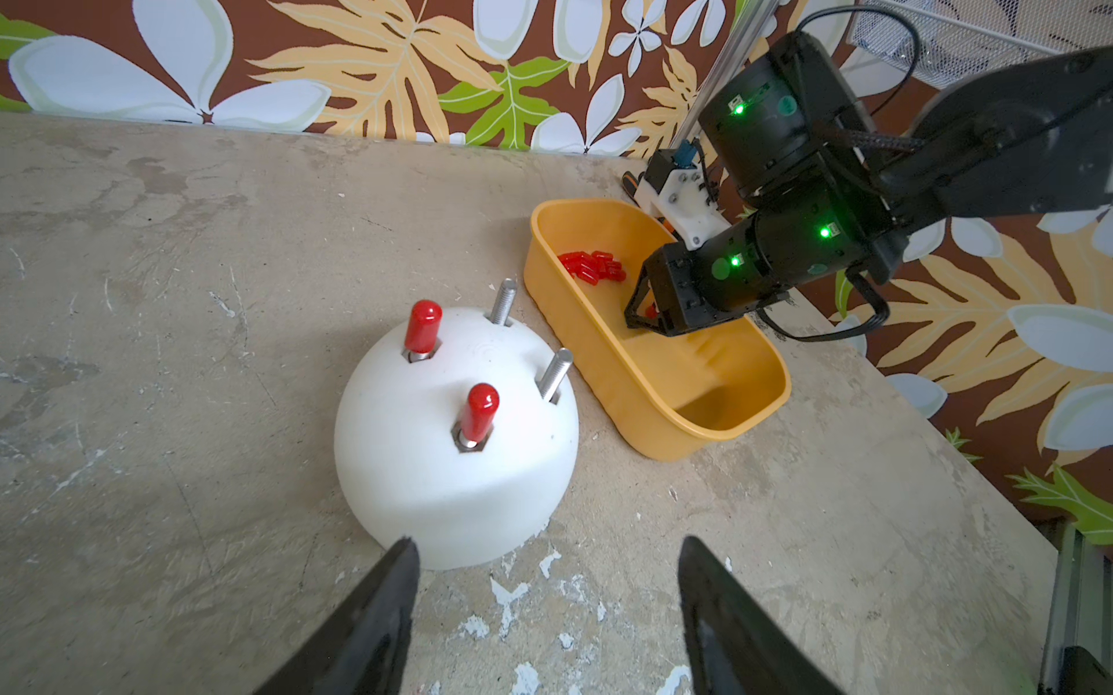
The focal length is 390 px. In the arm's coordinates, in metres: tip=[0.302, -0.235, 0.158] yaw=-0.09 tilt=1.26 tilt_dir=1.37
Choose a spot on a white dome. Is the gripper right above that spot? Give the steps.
White dome: at (451, 445)
Where the gripper would land: (453, 654)
Error right in the image ≈ -0.027 m
Error up in the image ≈ 0.044 m
Image right, in the arm's axes = (cos(yaw), sin(yaw)) = (cos(-0.09), sin(-0.09)) = (0.996, -0.090)
Image up, in the arm's axes = (-sin(yaw), cos(yaw)) = (0.090, 0.996)
Move = error right × image right + error up × image up = -0.027 × (0.996, -0.090) + 0.044 × (0.090, 0.996) = (-0.023, 0.046) m
Goal = tip + move = (0.302, -0.235) + (-0.023, 0.046) = (0.279, -0.189) m
Length of the move = √((-0.023)² + 0.046²) = 0.051 m
Lined up (within 0.02 m)? 0.051 ≥ 0.02, so no
